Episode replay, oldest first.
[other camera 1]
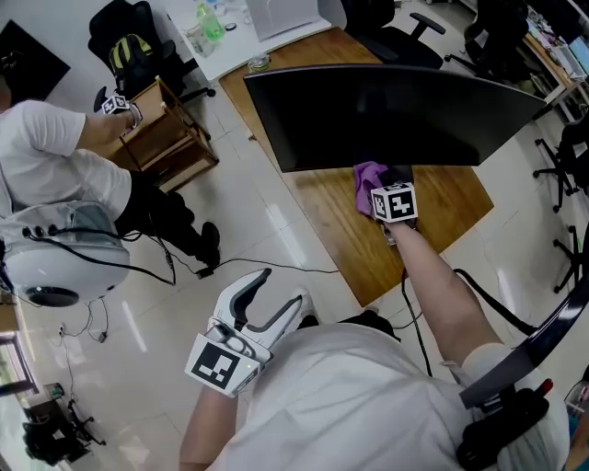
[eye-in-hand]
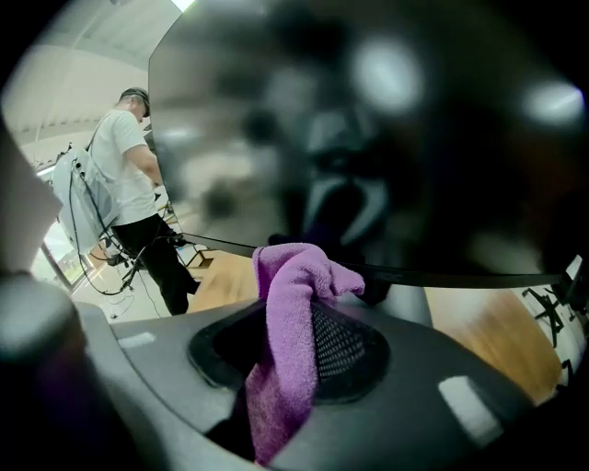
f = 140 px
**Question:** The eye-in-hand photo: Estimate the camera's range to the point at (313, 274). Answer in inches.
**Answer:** 3.8

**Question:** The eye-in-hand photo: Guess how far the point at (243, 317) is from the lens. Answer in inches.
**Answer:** 2.7

